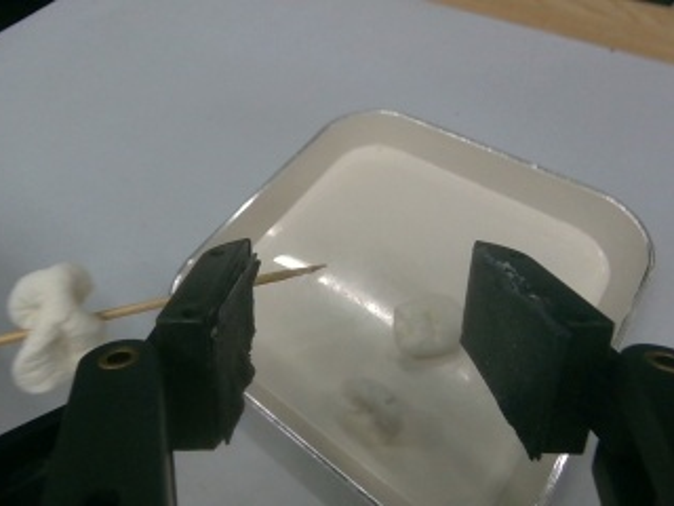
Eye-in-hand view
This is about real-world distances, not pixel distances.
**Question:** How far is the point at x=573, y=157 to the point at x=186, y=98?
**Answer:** about 22.3cm

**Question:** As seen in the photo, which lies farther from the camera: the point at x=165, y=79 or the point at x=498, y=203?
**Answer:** the point at x=165, y=79

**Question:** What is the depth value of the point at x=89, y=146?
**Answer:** about 26.5cm

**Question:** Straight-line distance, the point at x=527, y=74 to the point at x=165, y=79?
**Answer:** about 22.5cm

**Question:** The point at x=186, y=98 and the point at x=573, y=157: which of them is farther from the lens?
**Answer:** the point at x=186, y=98

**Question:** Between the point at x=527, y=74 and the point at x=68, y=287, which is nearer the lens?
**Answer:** the point at x=68, y=287

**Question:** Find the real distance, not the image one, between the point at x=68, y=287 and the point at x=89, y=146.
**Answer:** about 19.3cm

